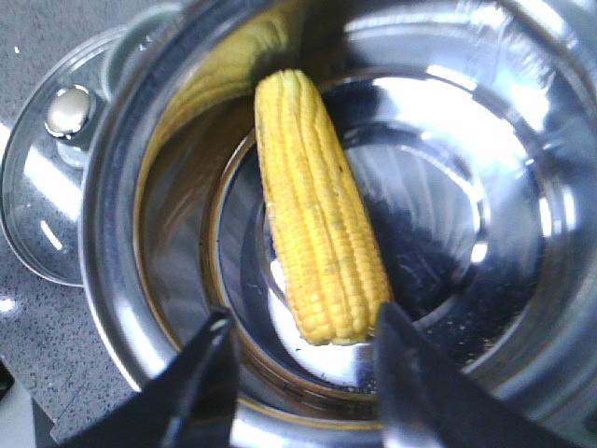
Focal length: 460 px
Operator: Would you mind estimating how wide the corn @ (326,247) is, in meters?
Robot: 0.046 meters
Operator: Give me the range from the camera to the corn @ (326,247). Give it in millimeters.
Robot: 208 millimeters
